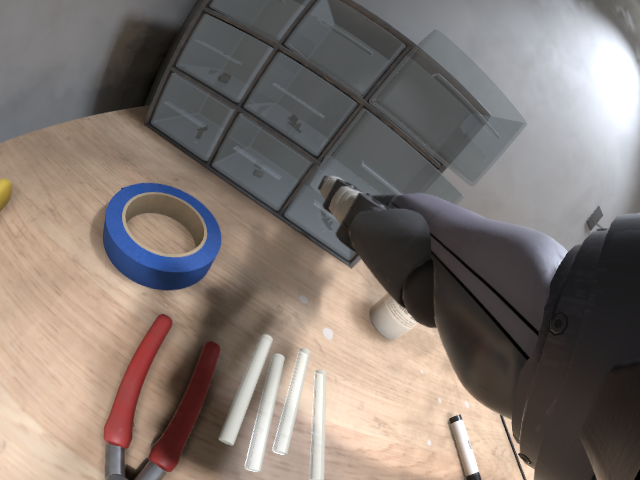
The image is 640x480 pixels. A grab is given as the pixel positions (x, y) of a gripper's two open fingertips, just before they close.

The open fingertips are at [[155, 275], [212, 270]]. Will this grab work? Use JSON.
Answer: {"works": false, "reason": "too_narrow"}

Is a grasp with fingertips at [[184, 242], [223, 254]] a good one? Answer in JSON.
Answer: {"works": true}

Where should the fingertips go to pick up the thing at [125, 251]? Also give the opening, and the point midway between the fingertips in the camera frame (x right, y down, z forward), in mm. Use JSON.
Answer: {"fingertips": [[97, 212], [136, 227]], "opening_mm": 41, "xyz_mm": [-183, -18, 200]}

